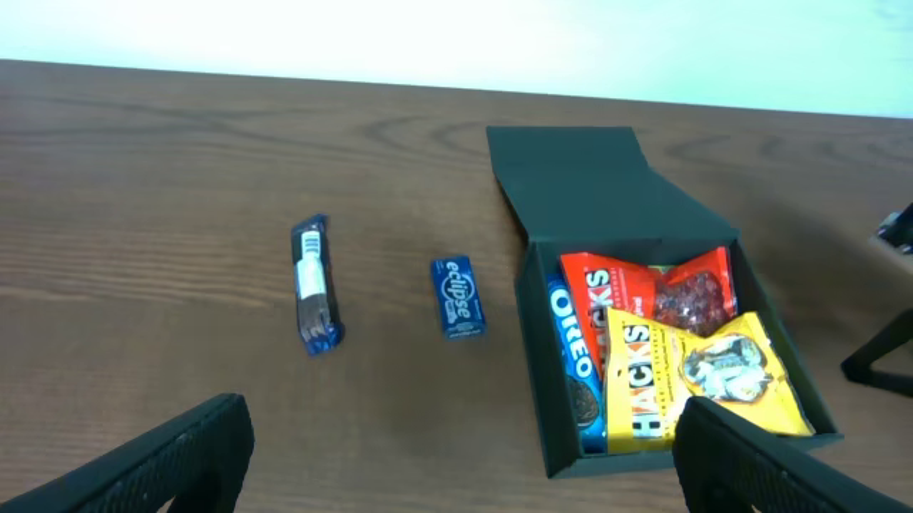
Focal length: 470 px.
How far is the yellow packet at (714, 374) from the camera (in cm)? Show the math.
Real size ≈ 14.4 cm
Opposite edges: (606, 381), (785, 370)
Size in the image = √((785 − 606)² + (381 − 370)²) = 179 px
Depth = focal length × real size ÷ size in the image = 470 × 14.4 ÷ 179 = 37.8 cm
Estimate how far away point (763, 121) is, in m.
0.656
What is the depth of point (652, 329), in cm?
37.3
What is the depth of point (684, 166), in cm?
59.1
